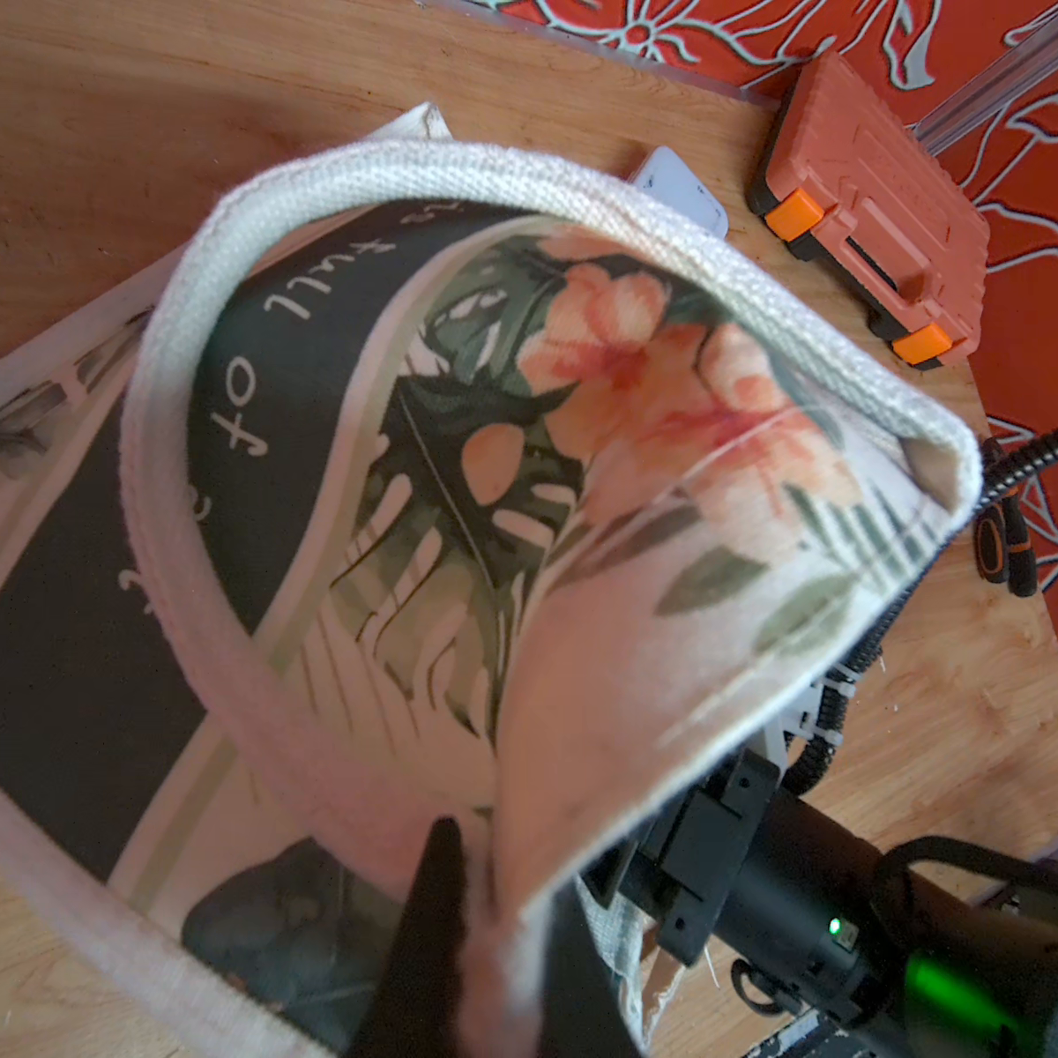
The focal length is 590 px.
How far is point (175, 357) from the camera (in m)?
0.16
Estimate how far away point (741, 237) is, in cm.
54.3
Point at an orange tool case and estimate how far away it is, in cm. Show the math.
Pixel: (864, 204)
Edges: (780, 114), (980, 332)
Span in pixels = √((980 − 780)² + (332 − 114)²) = 296 px
Physical span ≈ 27.5 cm
Distance = focal length × physical span ÷ span in pixels = 590 × 27.5 ÷ 296 = 54.8 cm
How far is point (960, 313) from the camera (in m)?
0.57
